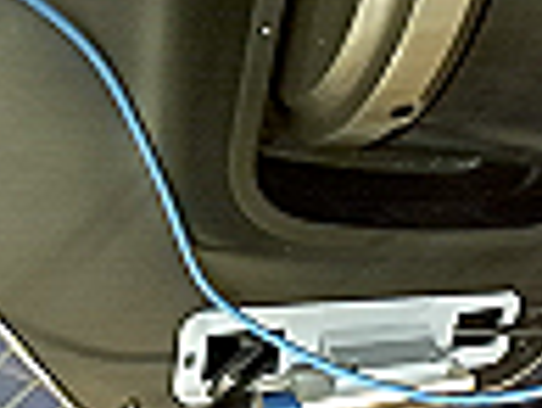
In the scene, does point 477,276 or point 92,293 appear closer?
point 92,293

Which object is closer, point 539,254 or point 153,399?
point 153,399

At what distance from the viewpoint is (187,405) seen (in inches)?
9.95

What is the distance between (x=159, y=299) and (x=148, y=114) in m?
0.084

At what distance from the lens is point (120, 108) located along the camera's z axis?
0.201m

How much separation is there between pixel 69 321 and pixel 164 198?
0.070m

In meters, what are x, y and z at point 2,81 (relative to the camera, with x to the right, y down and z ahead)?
(-0.094, -0.043, 0.186)

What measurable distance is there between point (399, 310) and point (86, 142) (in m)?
0.187

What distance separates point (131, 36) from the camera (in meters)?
0.194

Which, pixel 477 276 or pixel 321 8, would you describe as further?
pixel 477 276

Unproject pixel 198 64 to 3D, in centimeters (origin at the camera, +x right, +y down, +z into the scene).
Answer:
(-2.7, -5.3, 19.6)

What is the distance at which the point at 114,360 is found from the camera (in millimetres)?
235

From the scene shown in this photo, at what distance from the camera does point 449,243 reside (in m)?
0.246

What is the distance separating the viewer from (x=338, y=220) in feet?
0.743

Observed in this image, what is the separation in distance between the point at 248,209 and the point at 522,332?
0.223 metres

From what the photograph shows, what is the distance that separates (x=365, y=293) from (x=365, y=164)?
7.4cm

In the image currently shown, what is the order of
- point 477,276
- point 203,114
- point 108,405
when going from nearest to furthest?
point 203,114, point 108,405, point 477,276

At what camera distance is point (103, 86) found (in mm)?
197

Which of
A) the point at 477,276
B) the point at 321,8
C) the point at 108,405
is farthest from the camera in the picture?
the point at 477,276

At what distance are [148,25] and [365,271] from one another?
157 mm

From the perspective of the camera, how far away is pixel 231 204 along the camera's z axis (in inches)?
8.56

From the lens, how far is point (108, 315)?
228mm

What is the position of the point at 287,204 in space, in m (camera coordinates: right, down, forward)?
(0.008, 0.000, 0.225)
